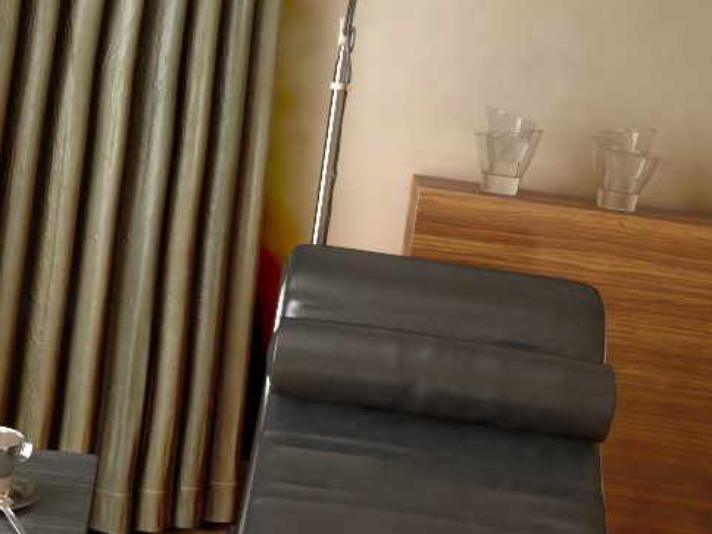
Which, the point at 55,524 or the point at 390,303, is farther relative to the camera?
the point at 390,303

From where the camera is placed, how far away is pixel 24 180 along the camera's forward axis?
8.78ft

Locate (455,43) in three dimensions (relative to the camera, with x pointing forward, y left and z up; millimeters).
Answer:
(3222, -245, 555)

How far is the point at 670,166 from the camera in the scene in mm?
3260

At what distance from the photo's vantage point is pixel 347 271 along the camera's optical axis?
7.56 feet

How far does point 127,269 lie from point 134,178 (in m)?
0.20

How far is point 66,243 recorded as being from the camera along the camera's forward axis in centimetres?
276

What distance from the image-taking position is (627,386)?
9.48 feet

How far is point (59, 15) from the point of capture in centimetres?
271

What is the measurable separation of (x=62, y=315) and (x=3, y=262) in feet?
0.59

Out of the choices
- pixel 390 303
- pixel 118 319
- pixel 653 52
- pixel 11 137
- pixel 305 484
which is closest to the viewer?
pixel 305 484

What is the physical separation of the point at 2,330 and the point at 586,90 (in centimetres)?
152

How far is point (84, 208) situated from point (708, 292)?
1369 millimetres

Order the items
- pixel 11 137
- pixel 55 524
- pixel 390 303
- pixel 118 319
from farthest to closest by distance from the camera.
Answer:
pixel 118 319 → pixel 11 137 → pixel 390 303 → pixel 55 524

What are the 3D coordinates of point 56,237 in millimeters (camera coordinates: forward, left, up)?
(2758, 642, 63)

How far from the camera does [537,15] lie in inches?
126

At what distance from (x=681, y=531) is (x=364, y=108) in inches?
49.1

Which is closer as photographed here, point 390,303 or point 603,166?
point 390,303

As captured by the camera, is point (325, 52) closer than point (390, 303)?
No

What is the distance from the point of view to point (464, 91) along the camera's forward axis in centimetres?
324

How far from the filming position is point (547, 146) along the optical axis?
326 centimetres

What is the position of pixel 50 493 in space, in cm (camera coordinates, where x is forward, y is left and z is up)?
(170, 40, -30)

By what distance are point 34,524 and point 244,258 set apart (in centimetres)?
151
